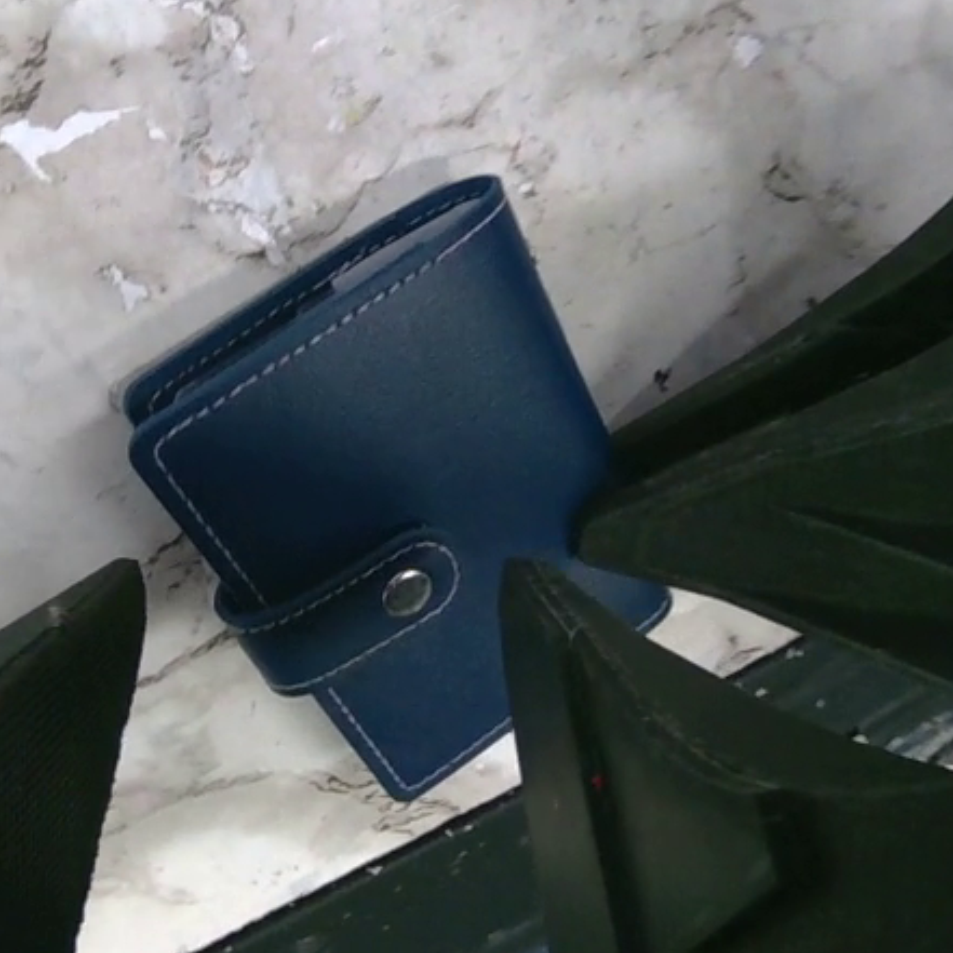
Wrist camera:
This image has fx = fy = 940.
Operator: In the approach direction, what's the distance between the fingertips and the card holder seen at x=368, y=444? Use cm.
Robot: roughly 2.2 cm
